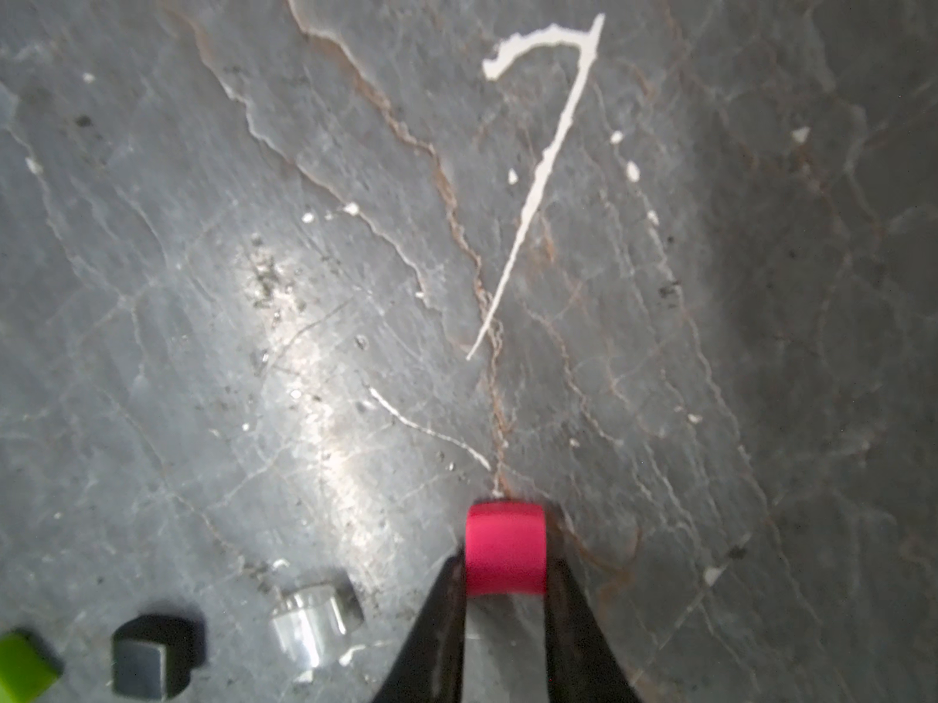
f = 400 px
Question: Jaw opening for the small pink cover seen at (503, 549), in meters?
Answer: 0.018 m

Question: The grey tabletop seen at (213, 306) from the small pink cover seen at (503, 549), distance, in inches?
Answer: 3.2 in

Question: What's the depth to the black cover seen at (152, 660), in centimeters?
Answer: 9.5 cm

